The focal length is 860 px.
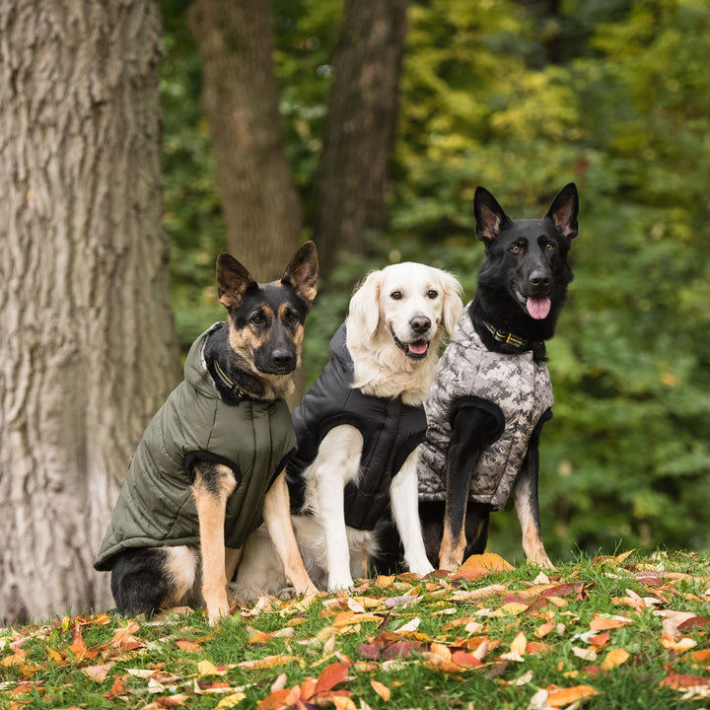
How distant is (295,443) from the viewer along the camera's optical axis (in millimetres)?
4641

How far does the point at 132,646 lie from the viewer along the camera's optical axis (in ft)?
13.2

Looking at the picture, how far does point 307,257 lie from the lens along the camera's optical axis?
4852mm

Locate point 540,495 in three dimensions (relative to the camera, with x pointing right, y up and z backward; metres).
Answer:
(2.50, -1.89, -11.55)

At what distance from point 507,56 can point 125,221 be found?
372 inches

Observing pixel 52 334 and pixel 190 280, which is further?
pixel 190 280

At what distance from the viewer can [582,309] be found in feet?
39.6

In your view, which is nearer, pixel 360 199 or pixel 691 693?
pixel 691 693

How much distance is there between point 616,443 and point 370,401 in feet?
27.4

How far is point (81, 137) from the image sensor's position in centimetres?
573

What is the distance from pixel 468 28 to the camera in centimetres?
1486

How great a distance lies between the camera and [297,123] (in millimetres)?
14453

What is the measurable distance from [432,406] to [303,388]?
16.5 feet

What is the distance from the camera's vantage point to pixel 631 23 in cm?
1441

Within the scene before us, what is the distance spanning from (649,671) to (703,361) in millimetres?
10127

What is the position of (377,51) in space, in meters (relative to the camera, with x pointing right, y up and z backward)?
(0.31, 4.18, -11.84)

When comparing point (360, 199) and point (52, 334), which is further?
point (360, 199)

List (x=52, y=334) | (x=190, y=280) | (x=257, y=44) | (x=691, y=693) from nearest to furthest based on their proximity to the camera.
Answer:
(x=691, y=693), (x=52, y=334), (x=257, y=44), (x=190, y=280)

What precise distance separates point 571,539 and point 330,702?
944 cm

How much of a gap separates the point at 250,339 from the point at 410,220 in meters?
7.75

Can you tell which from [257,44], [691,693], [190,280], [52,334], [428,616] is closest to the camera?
[691,693]

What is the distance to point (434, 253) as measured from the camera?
11.6m

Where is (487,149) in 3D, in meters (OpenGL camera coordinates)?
(1.91, 2.96, -12.39)
